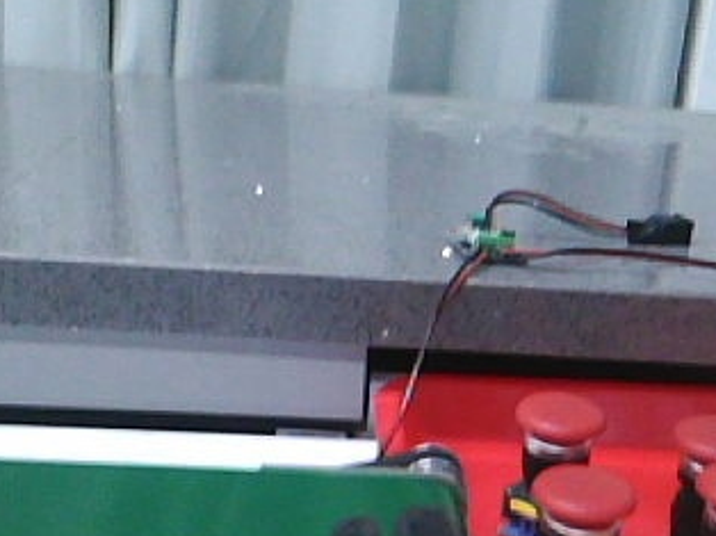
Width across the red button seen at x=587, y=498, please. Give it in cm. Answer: ~3.8 centimetres
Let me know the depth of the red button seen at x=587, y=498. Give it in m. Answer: ~0.409 metres
